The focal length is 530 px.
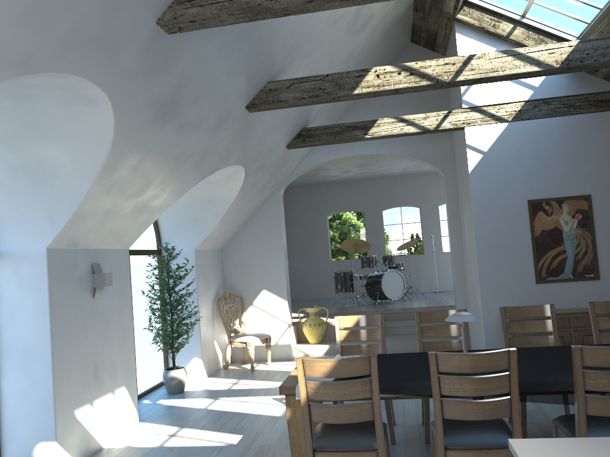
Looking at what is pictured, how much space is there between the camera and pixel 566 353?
3.83m

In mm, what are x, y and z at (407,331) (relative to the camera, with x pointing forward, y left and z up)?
(8972, -1745, -1745)

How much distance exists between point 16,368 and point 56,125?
79.0 inches

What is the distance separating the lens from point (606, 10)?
219 inches

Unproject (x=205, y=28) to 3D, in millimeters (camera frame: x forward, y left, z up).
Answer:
(3404, 639, 1288)

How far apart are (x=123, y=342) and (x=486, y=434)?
3.65 m

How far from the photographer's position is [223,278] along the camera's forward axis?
851 centimetres

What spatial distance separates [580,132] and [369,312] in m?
4.80

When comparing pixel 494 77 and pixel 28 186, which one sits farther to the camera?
pixel 494 77

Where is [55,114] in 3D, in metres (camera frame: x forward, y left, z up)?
(3.61, 1.70, 0.78)

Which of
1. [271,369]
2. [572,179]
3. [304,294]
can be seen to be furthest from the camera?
[304,294]

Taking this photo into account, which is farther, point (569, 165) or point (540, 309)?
point (569, 165)

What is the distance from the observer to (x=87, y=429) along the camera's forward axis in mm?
4579

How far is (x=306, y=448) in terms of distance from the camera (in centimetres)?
307

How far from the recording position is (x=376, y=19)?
20.6 feet

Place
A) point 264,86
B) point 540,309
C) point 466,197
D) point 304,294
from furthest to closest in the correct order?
point 304,294
point 466,197
point 264,86
point 540,309

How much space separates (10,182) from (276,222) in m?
4.66

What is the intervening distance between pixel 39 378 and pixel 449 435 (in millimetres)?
3171

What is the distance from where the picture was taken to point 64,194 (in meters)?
4.15

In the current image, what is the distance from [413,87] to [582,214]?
3058 millimetres

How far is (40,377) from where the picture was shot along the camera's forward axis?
4.21 meters

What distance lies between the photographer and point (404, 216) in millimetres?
13278

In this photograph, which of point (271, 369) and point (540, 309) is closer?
point (540, 309)
